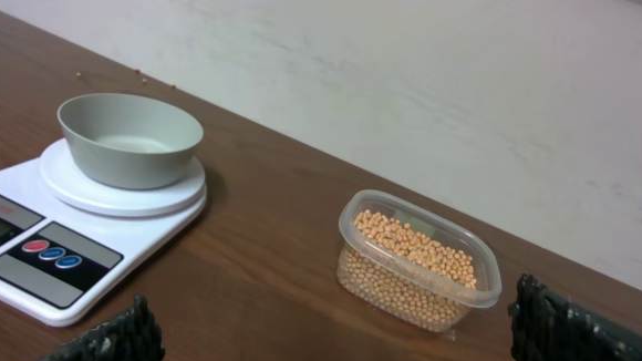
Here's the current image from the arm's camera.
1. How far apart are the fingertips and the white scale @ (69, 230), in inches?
10.7
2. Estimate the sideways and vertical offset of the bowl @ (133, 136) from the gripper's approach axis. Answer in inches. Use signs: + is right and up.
[-8.1, -1.1]
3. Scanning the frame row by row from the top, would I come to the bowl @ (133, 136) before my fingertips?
yes
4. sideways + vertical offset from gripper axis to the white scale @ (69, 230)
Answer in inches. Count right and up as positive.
[-7.9, -2.7]
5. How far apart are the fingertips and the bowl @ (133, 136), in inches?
14.2
